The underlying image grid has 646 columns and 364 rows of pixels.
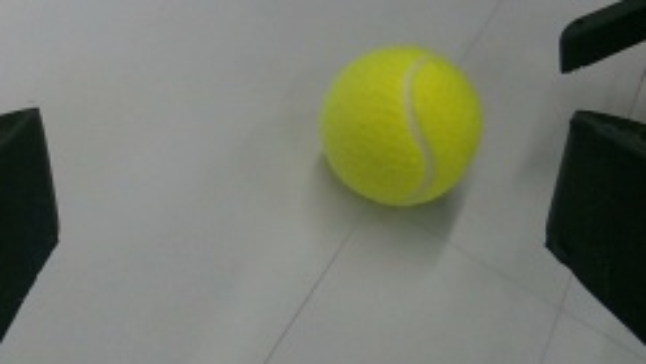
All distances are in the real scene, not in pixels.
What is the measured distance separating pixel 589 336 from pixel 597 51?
125 mm

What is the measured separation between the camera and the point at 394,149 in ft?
0.723

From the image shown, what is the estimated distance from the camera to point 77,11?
295 millimetres

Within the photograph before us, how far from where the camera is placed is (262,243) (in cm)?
24.2

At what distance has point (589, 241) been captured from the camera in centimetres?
9.2

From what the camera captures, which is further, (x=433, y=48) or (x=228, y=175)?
(x=433, y=48)

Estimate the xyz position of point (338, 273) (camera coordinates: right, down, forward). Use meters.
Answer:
(0.006, 0.038, 0.242)

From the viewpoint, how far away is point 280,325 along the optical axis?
0.732ft

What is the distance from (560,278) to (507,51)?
146mm

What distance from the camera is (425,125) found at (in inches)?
8.59

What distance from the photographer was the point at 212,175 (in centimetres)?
25.6

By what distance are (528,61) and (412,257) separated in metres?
0.159

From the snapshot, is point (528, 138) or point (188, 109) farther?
point (528, 138)

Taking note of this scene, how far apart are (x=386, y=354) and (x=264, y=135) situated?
0.376ft

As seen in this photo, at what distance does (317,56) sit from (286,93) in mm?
35

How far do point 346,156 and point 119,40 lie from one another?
14.4 cm

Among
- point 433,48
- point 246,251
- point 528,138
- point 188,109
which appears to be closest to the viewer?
point 246,251

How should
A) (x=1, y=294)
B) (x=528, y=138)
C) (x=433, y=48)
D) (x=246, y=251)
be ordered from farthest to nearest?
(x=433, y=48)
(x=528, y=138)
(x=246, y=251)
(x=1, y=294)

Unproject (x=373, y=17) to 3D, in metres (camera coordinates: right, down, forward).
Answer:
(0.028, -0.097, 0.342)

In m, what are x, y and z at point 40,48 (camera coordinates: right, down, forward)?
(-0.142, -0.067, 0.275)

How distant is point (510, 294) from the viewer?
0.835 ft

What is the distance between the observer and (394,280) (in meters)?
0.246

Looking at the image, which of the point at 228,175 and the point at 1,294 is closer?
the point at 1,294
